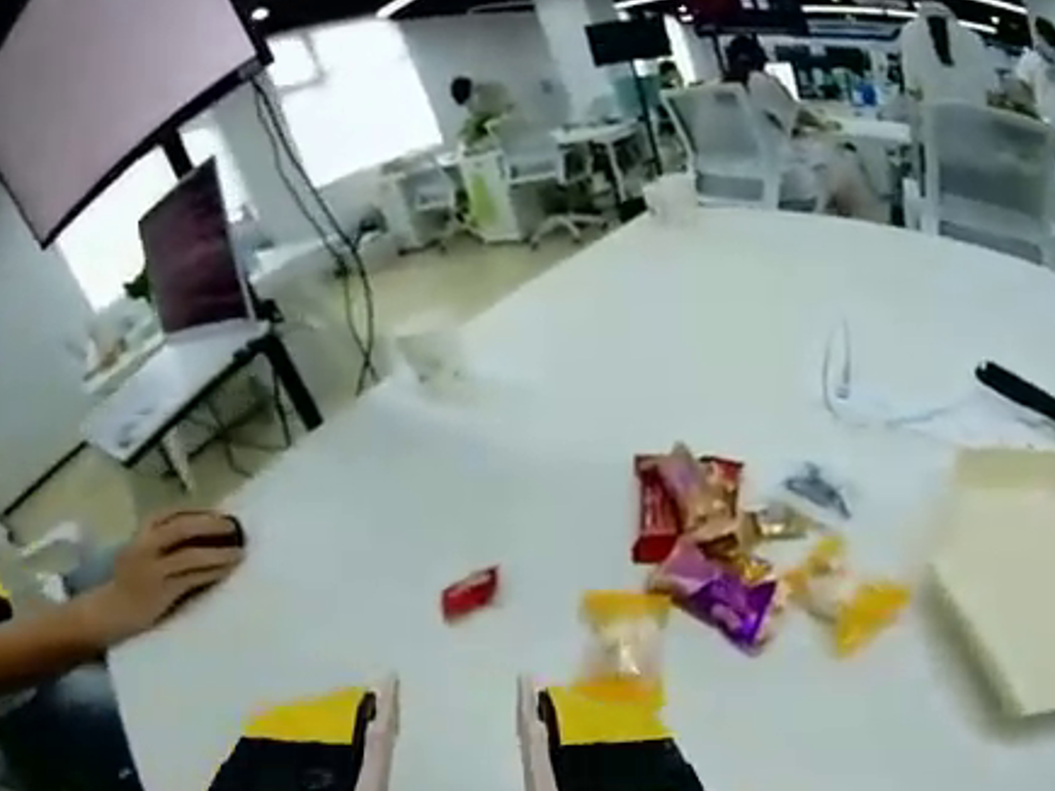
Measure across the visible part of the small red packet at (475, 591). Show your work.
Physical size ≈ 4.1 cm
Edge pixels: (442, 608), (498, 580)
Size in the image = sqrt((498 - 442)^2 + (608 - 580)^2) = 63 px
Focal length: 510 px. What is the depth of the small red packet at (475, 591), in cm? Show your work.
Depth = focal length * physical size / size in the image = 510 * 4.1 / 63 = 33.2 cm
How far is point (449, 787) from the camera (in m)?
0.229
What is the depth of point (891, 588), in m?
0.200
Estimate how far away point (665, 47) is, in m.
2.495
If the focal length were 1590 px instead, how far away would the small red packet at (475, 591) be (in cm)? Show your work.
Depth = focal length * physical size / size in the image = 1590 * 4.1 / 63 = 103.5 cm
